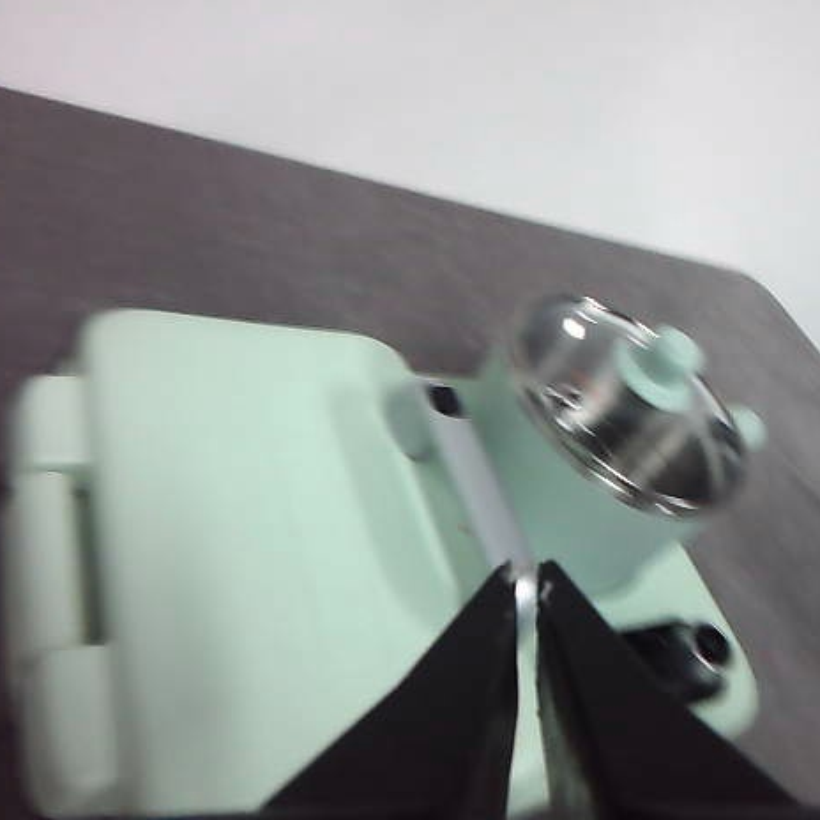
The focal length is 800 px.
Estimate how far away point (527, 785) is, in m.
0.339
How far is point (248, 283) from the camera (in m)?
0.568
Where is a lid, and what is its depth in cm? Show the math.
Pixel: (614, 387)
Edges: (523, 319), (738, 480)
Size in pixels = sqrt((738 - 523)^2 + (480 - 319)^2) = 269 px
Actual size ≈ 14.9 cm
Depth = focal length * actual size / size in pixels = 800 * 14.9 / 269 = 44.3 cm
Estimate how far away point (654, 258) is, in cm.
101.2
